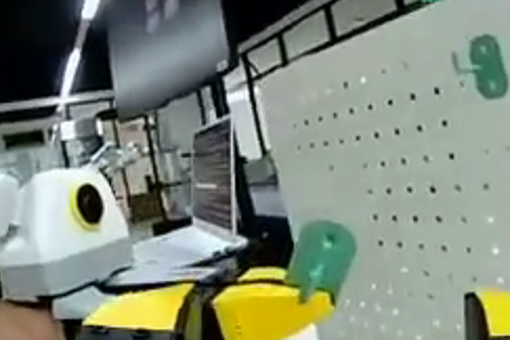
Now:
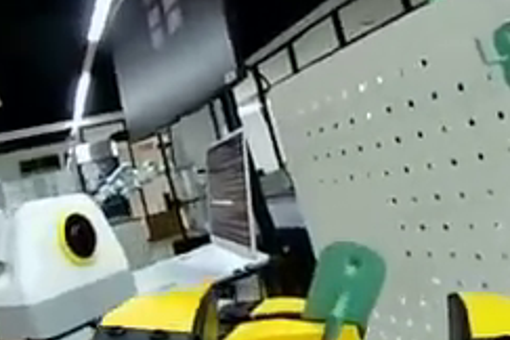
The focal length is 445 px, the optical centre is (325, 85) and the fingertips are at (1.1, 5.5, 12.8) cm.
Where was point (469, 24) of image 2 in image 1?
[447, 33]
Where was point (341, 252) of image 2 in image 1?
[319, 229]
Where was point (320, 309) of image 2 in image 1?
[298, 276]
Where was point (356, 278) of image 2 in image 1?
[332, 252]
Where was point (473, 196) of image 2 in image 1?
[443, 192]
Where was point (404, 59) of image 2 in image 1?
[386, 61]
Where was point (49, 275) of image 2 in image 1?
[61, 238]
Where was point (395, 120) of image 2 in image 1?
[375, 117]
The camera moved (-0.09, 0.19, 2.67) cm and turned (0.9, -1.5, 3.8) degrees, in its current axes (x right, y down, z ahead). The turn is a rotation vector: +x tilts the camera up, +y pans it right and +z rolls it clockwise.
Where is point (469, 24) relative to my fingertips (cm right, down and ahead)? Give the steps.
Same point in image 1: (447, 33)
Lens distortion: too large to triangulate
Depth: about 28.9 cm
Right of the camera: about 9.8 cm
Down from the camera: about -4.2 cm
From the fingertips = (right, down, depth) - fingertips = (9.8, -4.2, 28.9) - (1.1, 5.5, 12.8) = (8.7, -9.7, 16.1) cm
Is that point where the fingertips would close? no
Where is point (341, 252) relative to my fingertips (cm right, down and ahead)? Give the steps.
Same point in image 1: (319, 229)
Lens distortion: too large to triangulate
Depth: about 15.5 cm
Right of the camera: about 0.6 cm
Down from the camera: about 6.2 cm
From the fingertips = (right, down, depth) - fingertips = (0.6, 6.2, 15.5) - (1.1, 5.5, 12.8) = (-0.5, 0.7, 2.7) cm
Is that point where the fingertips would close? no
